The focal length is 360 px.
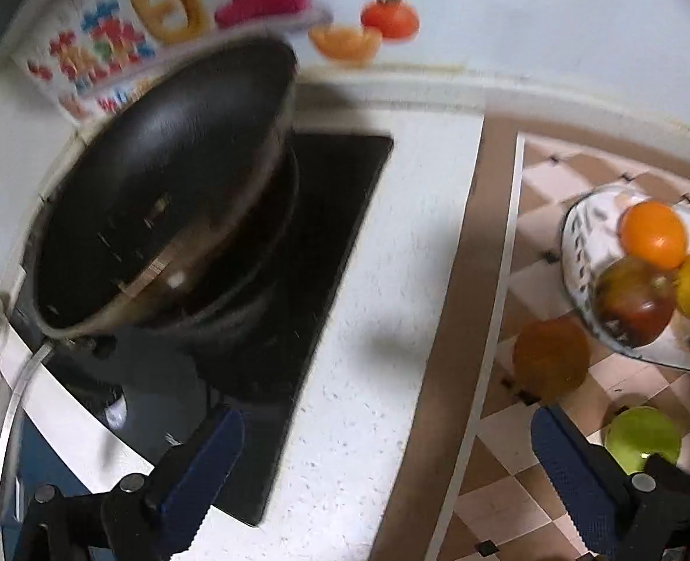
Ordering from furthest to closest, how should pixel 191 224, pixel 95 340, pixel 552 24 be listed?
pixel 95 340
pixel 552 24
pixel 191 224

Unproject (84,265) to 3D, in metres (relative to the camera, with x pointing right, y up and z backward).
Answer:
(-0.271, 0.020, -0.299)

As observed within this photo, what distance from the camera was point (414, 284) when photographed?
293mm

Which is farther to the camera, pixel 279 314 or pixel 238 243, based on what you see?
pixel 279 314

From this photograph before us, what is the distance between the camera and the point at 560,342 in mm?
193

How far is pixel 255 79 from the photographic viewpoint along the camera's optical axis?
285 mm

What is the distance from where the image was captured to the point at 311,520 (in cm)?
23.2

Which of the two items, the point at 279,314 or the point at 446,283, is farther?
the point at 279,314

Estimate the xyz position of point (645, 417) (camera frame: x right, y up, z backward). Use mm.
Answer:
(193, -87, -158)

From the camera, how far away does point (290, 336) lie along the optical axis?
0.980ft

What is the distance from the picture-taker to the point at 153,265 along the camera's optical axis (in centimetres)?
17.6

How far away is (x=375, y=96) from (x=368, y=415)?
0.355 metres

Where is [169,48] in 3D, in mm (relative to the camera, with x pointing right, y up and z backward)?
(-265, 338, -397)

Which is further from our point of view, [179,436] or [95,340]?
[95,340]

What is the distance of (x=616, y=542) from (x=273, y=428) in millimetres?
262

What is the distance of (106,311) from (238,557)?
22.8 centimetres

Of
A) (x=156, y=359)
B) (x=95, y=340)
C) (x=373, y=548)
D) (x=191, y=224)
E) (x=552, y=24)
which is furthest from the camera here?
(x=95, y=340)

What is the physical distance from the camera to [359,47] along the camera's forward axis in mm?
347

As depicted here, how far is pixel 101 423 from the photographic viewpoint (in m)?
0.323

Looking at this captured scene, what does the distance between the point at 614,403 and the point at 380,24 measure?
419 mm

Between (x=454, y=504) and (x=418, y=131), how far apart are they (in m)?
0.362

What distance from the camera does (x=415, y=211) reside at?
1.062 feet

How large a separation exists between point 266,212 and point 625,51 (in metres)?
0.372
